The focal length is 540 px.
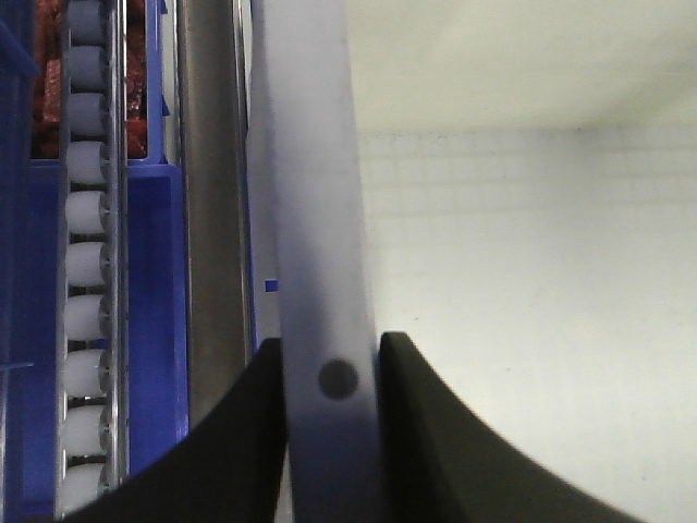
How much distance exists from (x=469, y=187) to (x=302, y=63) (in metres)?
0.24

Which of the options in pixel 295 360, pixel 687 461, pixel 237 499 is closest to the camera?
pixel 237 499

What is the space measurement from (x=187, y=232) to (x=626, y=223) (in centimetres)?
26.9

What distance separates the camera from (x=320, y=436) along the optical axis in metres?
0.09

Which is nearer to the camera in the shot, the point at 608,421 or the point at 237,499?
the point at 237,499

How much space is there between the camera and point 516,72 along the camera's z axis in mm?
273

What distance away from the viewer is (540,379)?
0.31 metres

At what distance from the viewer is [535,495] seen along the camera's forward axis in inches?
2.52

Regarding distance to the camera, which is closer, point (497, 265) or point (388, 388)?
point (388, 388)

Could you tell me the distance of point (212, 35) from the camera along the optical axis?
1.181 ft

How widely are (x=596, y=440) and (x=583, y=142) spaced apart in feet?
0.58

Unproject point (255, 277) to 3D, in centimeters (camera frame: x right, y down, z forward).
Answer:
(-4.7, 2.3, 31.7)

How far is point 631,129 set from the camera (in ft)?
1.15

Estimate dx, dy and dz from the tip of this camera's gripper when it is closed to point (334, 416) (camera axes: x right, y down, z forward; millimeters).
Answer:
(0, 0, -29)

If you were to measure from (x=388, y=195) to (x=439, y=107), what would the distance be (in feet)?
0.19

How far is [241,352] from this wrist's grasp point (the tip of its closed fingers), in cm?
21.2

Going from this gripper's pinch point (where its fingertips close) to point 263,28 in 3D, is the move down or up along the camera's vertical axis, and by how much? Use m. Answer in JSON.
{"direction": "up", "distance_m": 0.069}

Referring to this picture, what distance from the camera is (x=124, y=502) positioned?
0.06 m

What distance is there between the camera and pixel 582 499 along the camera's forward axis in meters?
0.06

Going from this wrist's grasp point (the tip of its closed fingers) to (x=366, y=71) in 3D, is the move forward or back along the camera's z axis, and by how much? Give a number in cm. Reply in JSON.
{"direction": "forward", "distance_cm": 13.8}

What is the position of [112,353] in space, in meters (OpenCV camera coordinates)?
(-0.143, 0.074, 0.349)

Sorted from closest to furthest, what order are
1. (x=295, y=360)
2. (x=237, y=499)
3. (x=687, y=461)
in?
(x=237, y=499), (x=295, y=360), (x=687, y=461)

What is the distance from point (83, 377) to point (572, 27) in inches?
12.99

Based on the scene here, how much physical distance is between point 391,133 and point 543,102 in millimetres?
87

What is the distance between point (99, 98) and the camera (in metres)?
0.38

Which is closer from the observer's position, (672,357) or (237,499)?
(237,499)

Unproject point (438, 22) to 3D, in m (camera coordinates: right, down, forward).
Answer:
(0.043, -0.090, 0.226)
